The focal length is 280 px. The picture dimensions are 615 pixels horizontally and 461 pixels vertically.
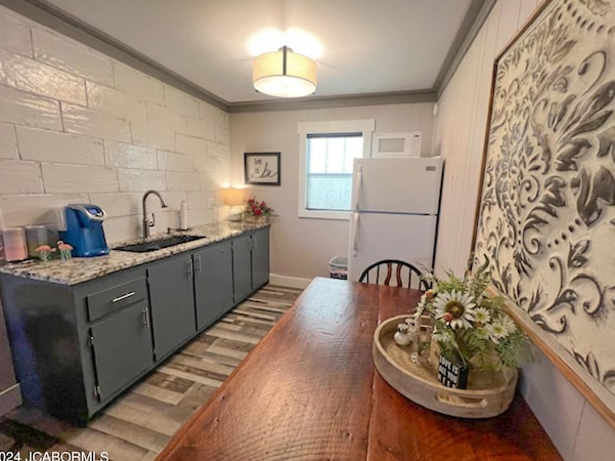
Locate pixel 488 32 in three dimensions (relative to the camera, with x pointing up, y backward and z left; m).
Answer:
(1.05, -1.50, -0.96)

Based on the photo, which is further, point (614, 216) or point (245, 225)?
point (245, 225)

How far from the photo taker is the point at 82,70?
1950mm

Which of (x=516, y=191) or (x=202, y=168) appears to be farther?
(x=202, y=168)

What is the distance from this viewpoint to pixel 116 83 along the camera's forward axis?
2.20 metres

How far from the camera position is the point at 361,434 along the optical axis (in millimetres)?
695

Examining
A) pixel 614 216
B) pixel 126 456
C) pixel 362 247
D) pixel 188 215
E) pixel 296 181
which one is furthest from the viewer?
pixel 296 181

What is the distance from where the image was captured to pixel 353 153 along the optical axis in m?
3.43

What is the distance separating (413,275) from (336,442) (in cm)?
216

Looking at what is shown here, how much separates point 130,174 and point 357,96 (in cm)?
252

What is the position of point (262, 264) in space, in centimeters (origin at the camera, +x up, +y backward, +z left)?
(-46, -366, 60)

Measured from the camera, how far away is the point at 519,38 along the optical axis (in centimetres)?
103

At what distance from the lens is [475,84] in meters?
1.67

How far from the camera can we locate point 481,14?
1602 millimetres

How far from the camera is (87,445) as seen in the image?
1.47 metres

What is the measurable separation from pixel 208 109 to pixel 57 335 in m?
2.73

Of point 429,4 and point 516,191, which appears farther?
point 429,4

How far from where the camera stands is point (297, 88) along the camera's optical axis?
2.07 meters

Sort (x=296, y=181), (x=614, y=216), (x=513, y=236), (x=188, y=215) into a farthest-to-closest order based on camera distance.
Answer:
1. (x=296, y=181)
2. (x=188, y=215)
3. (x=513, y=236)
4. (x=614, y=216)

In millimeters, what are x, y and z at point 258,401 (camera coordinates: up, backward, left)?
(-492, -793, 142)

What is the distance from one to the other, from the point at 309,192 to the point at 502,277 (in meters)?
2.82

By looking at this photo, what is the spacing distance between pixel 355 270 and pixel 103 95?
98.9 inches

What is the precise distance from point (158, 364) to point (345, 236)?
2.37 meters
